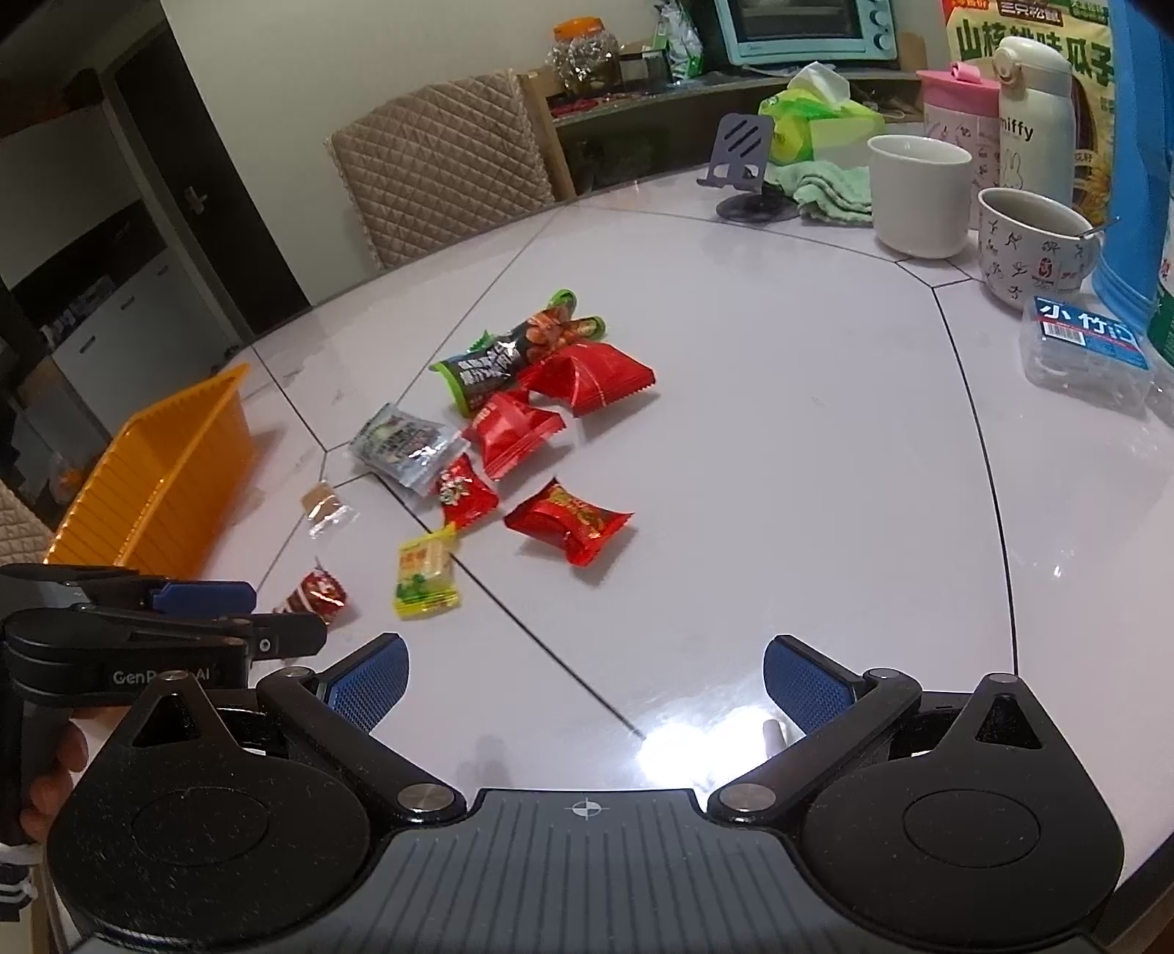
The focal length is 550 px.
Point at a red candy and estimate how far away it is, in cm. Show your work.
Location: (556, 518)
Edge pixels: (530, 497), (606, 541)
Size in the image = sqrt((606 - 530)^2 + (541 - 497)^2) = 88 px
Physical size ≈ 4.0 cm
Depth = focal length * physical size / size in the image = 550 * 4.0 / 88 = 25.0 cm
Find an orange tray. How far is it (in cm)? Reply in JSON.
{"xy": [156, 505], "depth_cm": 26.9}
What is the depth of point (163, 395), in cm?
203.7
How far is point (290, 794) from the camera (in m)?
0.05
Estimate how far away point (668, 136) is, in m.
1.19
